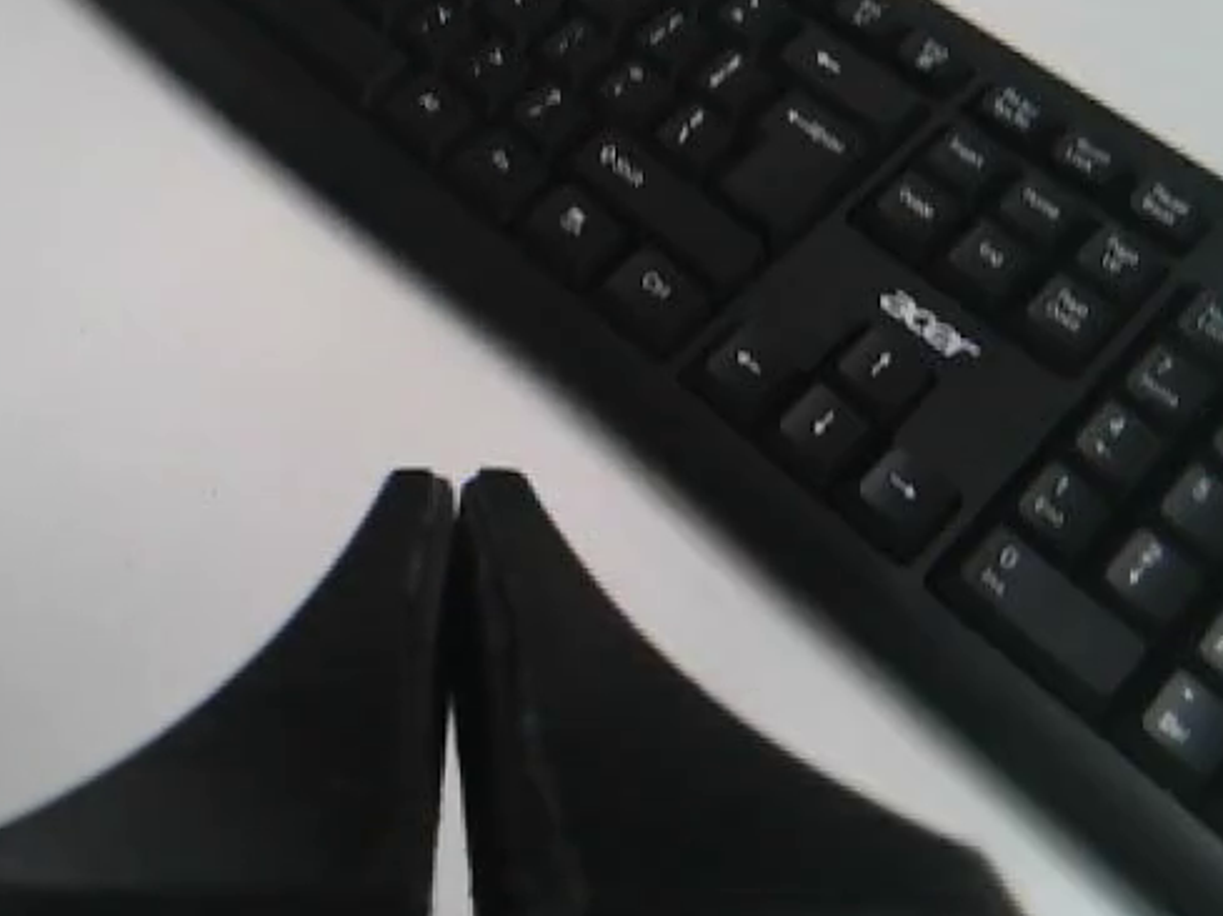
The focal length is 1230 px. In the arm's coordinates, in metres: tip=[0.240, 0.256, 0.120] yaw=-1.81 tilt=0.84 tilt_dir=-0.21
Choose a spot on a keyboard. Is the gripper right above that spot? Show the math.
Keyboard: pixel (871, 279)
Where the gripper would land: (449, 777)
Gap right in the image ~ 0.090 m
Gap up in the image ~ 0.099 m
Image right, in the arm's axes = (cos(yaw), sin(yaw)) = (cos(-1.81), sin(-1.81)) = (-0.237, -0.972)
Image up, in the arm's axes = (-sin(yaw), cos(yaw)) = (0.972, -0.237)
Move = gap right * image right + gap up * image up = 0.090 * (-0.237, -0.972) + 0.099 * (0.972, -0.237) = (0.075, -0.111) m
New position = tip + move = (0.240, 0.256) + (0.075, -0.111) = (0.315, 0.145) m
Distance to move = sqrt(0.075**2 + (-0.111)**2) = 0.134 m
Lined up (within 0.02 m)? 0.134 >= 0.02, so no
